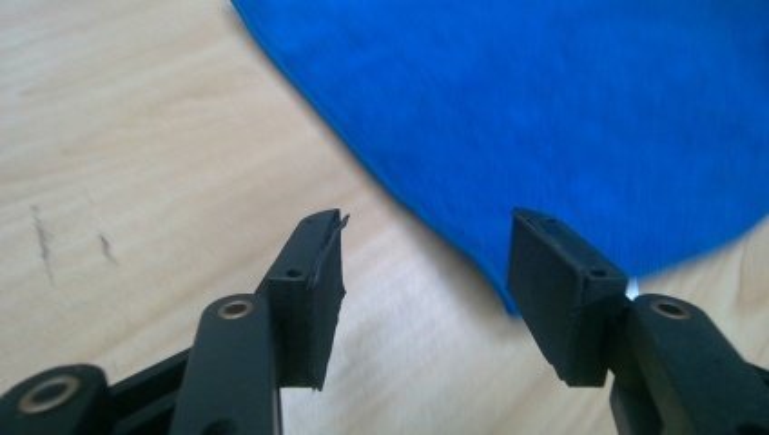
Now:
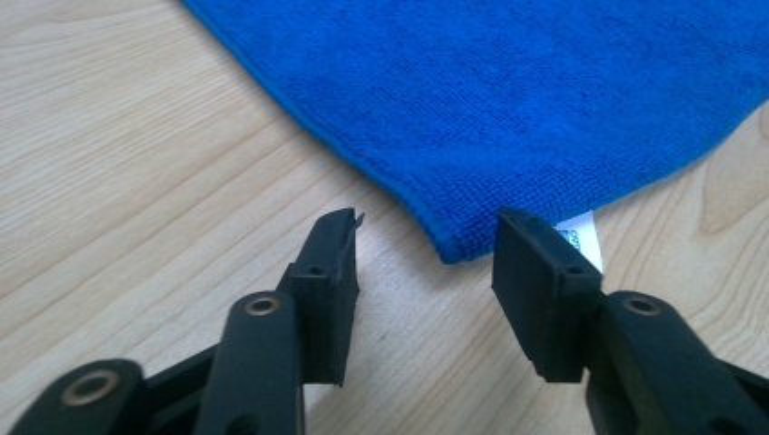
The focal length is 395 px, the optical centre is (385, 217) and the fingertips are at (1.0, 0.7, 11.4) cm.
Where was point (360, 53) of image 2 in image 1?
[437, 132]
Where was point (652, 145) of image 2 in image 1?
[692, 220]
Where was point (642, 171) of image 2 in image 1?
[682, 246]
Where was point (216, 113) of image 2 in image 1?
[319, 177]
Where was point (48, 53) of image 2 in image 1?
[190, 122]
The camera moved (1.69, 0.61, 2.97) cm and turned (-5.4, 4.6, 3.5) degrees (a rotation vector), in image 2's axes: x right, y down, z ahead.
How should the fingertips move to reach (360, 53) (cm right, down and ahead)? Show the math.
In image 1: (437, 132)
Lens distortion: small
With the camera's turn undone = (437, 132) rotated by (5.4, -4.6, -3.5) degrees = (399, 91)
Parallax in x = 399 - 360 = 39 px
Pixels from centre = 399 - 385 = 14 px
Depth = (focal length × move right - pixels from centre × move ahead) / parallax = (395 × 1.69 - 14 × 2.97) / 39 = (667.55 - 41.58) / 39 = 625.97 / 39 = 16.1 cm
Right of the camera = (x - centre x) × depth / focal length = (360 - 385) × 16.1 / 395 = -1.0 cm
Down from the camera = (y - centre y) × depth / focal length = (53 - 217) × 16.1 / 395 = -6.7 cm
Offset = (right, down, depth) - fingertips = (-1.0, -6.7, 16.1) - (1.0, 0.7, 11.4) = (-2.0, -7.4, 4.7) cm
Is that point where the fingertips would close? no
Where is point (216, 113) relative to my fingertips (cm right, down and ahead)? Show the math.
In image 1: (319, 177)
Lens distortion: small
With the camera's turn undone = (319, 177) rotated by (5.4, -4.6, -3.5) degrees = (281, 143)
Parallax in x = 281 - 216 = 65 px
Pixels from centre = 281 - 385 = -104 px
Depth = (focal length × move right - pixels from centre × move ahead) / parallax = (395 × 1.69 - (-104) × 2.97) / 65 = (667.55 - (-308.88)) / 65 = 976.43 / 65 = 15.0 cm
Right of the camera = (x - centre x) × depth / focal length = (216 - 385) × 15.0 / 395 = -6.4 cm
Down from the camera = (y - centre y) × depth / focal length = (113 - 217) × 15.0 / 395 = -3.9 cm
Offset = (right, down, depth) - fingertips = (-6.4, -3.9, 15.0) - (1.0, 0.7, 11.4) = (-7.4, -4.6, 3.6) cm
Is that point where the fingertips would close? no
